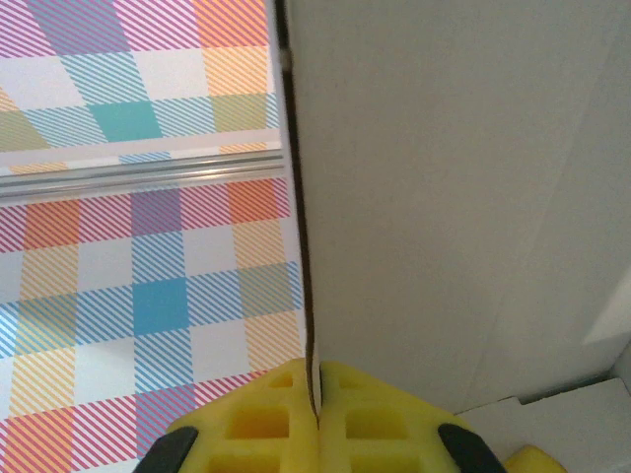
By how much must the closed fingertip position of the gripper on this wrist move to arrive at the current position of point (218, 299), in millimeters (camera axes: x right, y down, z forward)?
(-157, 68, 560)

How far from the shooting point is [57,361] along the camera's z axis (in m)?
0.591

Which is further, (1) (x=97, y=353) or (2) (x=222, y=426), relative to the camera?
(1) (x=97, y=353)

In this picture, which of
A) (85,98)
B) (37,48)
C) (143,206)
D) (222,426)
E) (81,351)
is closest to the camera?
(222,426)

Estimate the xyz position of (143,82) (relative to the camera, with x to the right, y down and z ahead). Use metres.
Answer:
(-0.236, -0.219, 0.542)

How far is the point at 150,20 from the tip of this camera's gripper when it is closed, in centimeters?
51.2

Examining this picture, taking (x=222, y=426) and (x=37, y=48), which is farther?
(x=37, y=48)

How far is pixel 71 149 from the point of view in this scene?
636 mm

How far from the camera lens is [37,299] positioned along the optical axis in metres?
0.623

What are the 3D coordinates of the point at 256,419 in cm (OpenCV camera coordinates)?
(-1.0, 3.3, 7.1)

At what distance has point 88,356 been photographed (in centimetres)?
59.8

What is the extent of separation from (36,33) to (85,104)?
4.63 inches

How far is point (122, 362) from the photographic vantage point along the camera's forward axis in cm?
60.0

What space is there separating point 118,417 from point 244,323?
0.742ft

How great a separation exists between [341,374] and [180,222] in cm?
66.5

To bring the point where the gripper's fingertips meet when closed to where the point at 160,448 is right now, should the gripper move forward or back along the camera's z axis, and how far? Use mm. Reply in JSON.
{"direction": "back", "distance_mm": 35}

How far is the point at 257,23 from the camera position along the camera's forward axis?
49.0 cm

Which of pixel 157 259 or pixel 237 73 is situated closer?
pixel 237 73

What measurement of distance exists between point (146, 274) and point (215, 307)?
0.133 m

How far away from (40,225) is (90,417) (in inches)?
13.30

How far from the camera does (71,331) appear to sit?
0.609m

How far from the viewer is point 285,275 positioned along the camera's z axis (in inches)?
26.80

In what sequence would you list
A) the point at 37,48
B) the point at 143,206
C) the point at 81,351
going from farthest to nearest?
the point at 143,206, the point at 81,351, the point at 37,48

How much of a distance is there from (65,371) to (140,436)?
15.3 cm

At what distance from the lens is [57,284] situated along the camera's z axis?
635 mm

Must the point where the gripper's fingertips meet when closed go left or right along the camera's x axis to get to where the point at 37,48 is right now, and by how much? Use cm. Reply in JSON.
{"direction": "left", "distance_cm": 33.5}

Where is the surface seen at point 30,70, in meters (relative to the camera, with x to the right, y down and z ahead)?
(-0.361, -0.216, 0.494)
